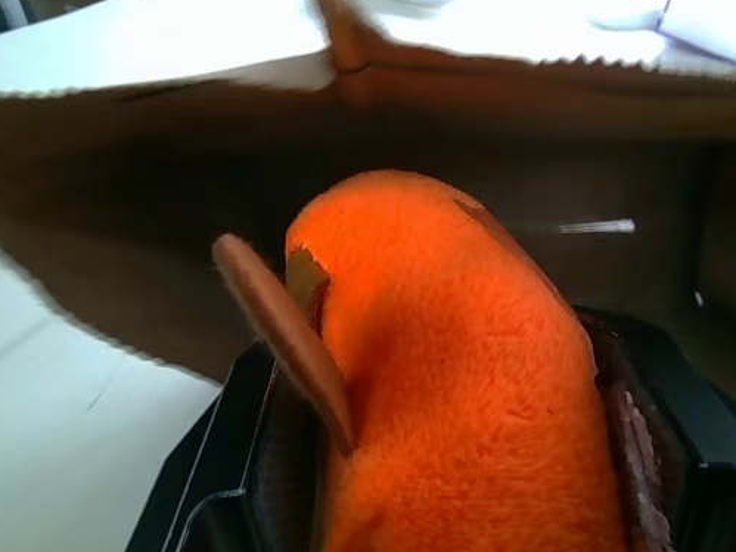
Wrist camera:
<question>Depth reading at the orange plush toy at column 468, row 430?
A) 0.04 m
B) 0.06 m
C) 0.01 m
D) 0.02 m</question>
<answer>B</answer>
<question>I'd like to know which is nearer the camera: the point at column 693, row 430 or the point at column 561, row 22.
A) the point at column 561, row 22
B) the point at column 693, row 430</question>
<answer>B</answer>
<question>Compare the depth of the point at column 699, row 377 and the point at column 5, row 352. Which is farther?
A) the point at column 5, row 352
B) the point at column 699, row 377</question>
<answer>A</answer>
